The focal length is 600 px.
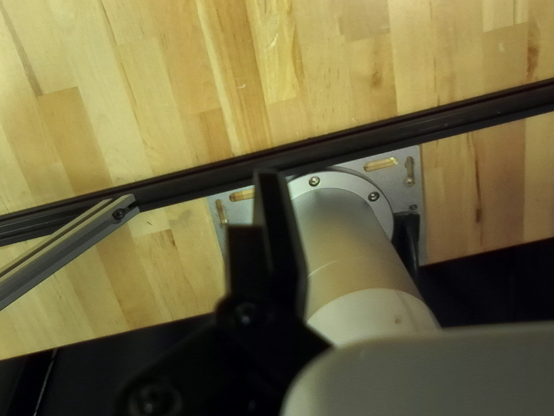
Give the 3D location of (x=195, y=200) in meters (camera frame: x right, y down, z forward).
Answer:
(-0.071, -0.007, 0.520)

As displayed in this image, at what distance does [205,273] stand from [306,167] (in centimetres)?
14.1

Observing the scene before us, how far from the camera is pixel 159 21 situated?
0.445 m

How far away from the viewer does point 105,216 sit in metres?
0.472

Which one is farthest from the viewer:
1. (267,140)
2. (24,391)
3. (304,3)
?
(24,391)

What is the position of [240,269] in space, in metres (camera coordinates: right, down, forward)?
(-0.008, 0.012, 0.121)

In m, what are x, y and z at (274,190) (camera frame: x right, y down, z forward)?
(-0.001, -0.004, 0.132)

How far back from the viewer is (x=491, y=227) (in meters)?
0.578

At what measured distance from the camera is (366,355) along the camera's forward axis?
0.252 ft

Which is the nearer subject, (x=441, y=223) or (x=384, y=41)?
(x=384, y=41)

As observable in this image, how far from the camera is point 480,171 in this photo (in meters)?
0.547

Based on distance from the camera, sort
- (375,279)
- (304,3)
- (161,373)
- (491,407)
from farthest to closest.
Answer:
(304,3)
(375,279)
(161,373)
(491,407)

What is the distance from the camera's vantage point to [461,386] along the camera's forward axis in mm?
73

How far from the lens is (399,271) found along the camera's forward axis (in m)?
0.418

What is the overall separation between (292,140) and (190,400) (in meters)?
0.427

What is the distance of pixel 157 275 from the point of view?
0.556 meters

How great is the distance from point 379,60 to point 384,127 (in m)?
0.057

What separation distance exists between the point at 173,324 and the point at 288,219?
1.690 feet

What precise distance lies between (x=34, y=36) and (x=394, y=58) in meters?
0.278

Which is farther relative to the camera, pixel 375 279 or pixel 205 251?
pixel 205 251

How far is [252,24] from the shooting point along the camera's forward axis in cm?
45.8

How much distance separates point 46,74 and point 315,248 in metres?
0.245

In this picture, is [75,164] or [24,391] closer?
[75,164]
